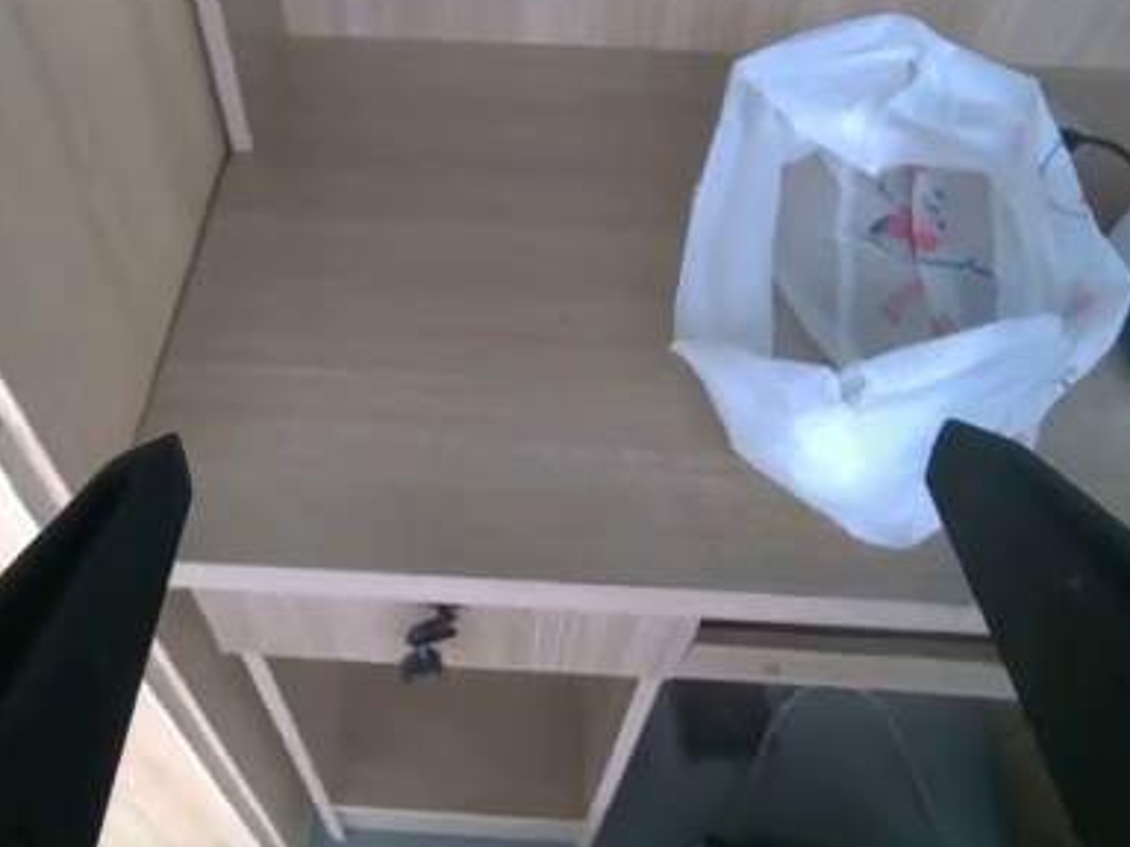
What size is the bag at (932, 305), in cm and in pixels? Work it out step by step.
Physical span ≈ 23.9 cm
Endpoints: (716, 129), (1052, 402)
Span in pixels = √((1052 − 716)² + (402 − 129)²) = 433 px
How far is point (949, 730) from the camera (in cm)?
119.6
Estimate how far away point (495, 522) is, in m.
0.517
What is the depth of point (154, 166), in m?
0.553
